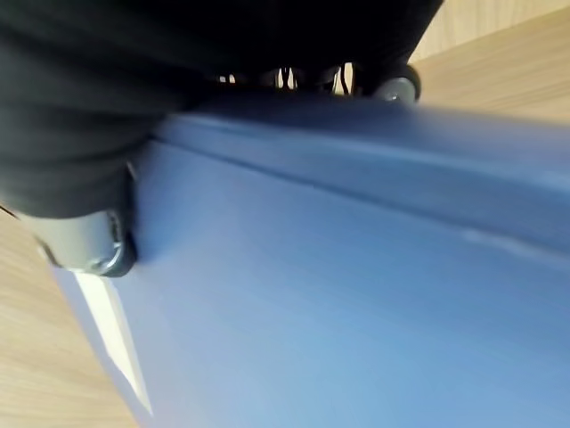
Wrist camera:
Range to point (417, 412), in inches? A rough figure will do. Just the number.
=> 2
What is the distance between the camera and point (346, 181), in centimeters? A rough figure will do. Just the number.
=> 5
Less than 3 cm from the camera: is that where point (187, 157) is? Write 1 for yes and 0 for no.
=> 0
